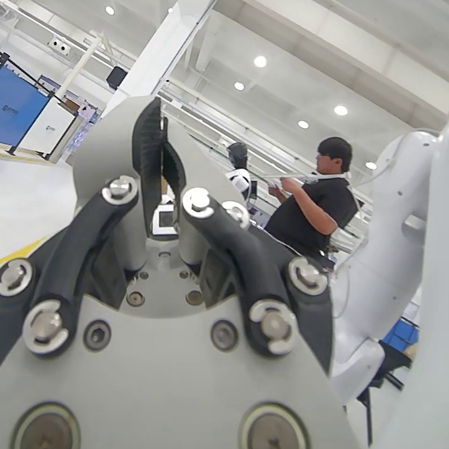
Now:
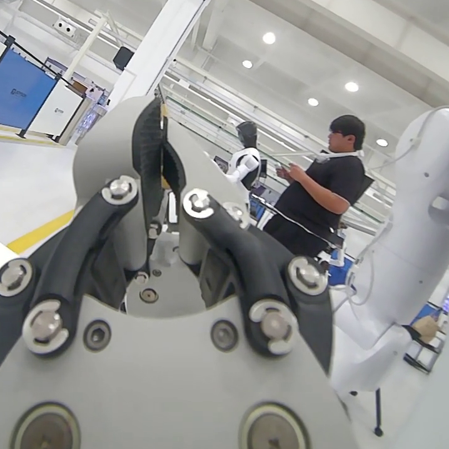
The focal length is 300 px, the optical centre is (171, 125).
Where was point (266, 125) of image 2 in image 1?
[256, 146]
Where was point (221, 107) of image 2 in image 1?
[213, 128]
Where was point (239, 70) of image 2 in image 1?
[231, 92]
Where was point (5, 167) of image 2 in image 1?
out of view
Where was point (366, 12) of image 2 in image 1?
[353, 38]
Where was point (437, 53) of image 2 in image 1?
[422, 78]
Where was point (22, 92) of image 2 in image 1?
[14, 109]
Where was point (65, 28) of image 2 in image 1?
[60, 47]
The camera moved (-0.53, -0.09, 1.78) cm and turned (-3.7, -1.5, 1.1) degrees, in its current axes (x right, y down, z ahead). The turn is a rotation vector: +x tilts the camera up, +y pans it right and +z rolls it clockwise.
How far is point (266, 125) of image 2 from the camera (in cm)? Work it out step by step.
Same point in image 1: (256, 146)
Lens distortion: small
Without the rotation = (256, 146) rotated by (3.7, 1.5, -1.1) degrees = (265, 125)
Disparity in x = 265 − 266 = -1 px, too small to triangulate
Estimated depth ≈ 595.6 cm
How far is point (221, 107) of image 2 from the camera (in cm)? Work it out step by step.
Same point in image 1: (213, 128)
Lens distortion: small
Without the rotation = (213, 128) rotated by (3.7, 1.5, -1.1) degrees = (221, 108)
Disparity in y = 108 − 107 = 1 px, too small to triangulate
Estimated depth ≈ 605.6 cm
